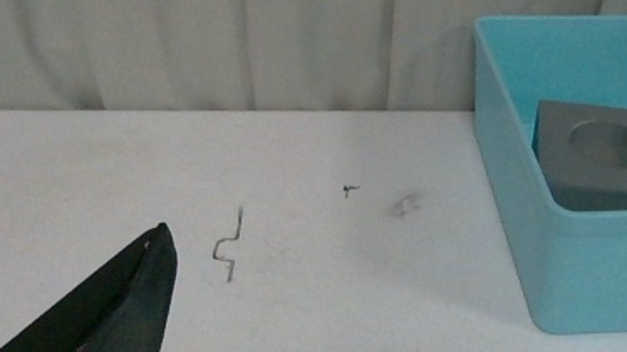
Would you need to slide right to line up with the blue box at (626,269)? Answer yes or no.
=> yes
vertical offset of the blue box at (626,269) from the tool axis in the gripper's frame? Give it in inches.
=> down: 7.7 inches
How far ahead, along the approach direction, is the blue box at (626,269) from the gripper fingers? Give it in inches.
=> 7.4 inches
